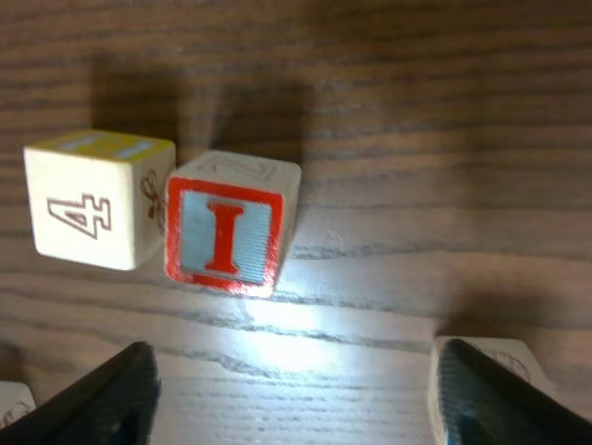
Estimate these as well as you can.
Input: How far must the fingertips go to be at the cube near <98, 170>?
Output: 0.069 m
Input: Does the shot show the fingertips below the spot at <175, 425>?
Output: no
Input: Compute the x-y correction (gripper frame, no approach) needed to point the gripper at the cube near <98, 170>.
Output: 0.049 m to the left, 0.041 m up
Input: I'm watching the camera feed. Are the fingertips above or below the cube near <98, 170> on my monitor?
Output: below
